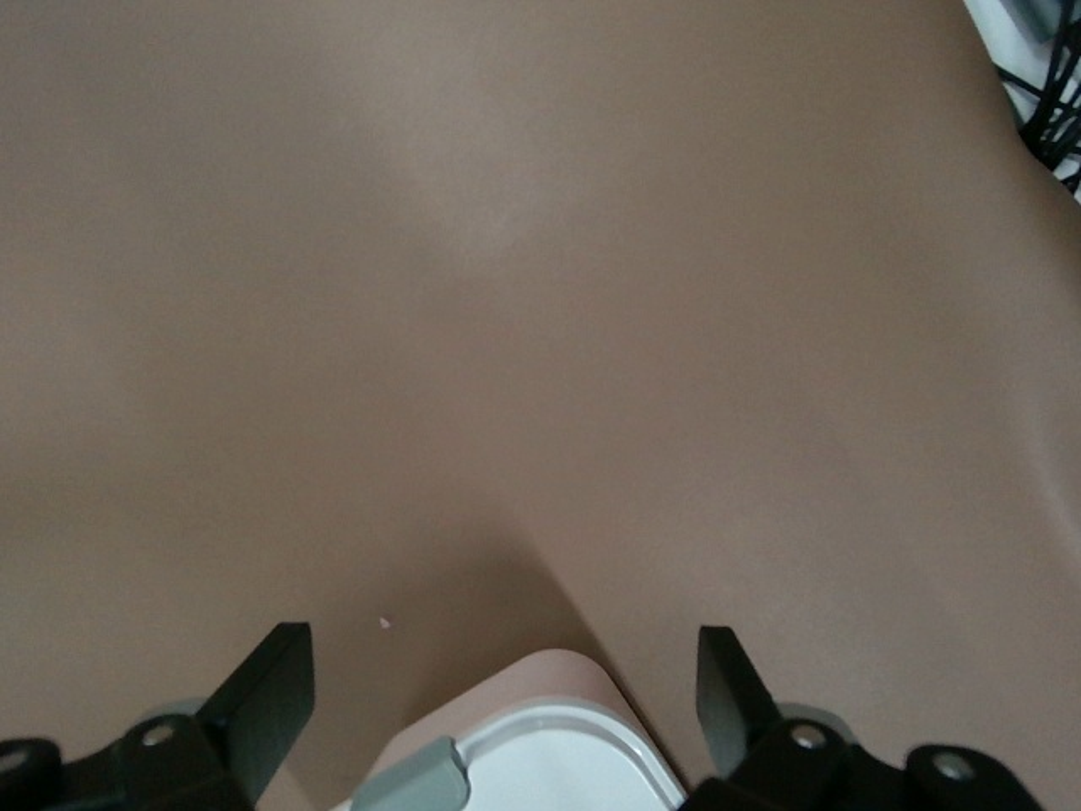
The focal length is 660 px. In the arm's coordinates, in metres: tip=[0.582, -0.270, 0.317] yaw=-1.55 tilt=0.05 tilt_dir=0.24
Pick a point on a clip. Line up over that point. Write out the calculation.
Clip: at (414, 781)
Going straight down, the gripper lands at: (538, 480)
Gap right in the picture ≈ -0.062 m
Gap up in the picture ≈ -0.133 m
Picture right, in the arm's axes = (cos(yaw), sin(yaw)) = (cos(-1.55), sin(-1.55)) = (0.021, -1.000)
Picture up, in the arm's axes = (-sin(yaw), cos(yaw)) = (1.000, 0.021)
Move = gap right × picture right + gap up × picture up = -0.062 × (0.021, -1.000) + (-0.133) × (1.000, 0.021) = (-0.134, 0.059) m
Goal = tip + move = (0.582, -0.270) + (-0.134, 0.059) = (0.448, -0.211) m
Length of the move = √((-0.134)² + 0.059²) = 0.146 m
Already lined up (within 0.02 m)? 0.146 ≥ 0.02, so no
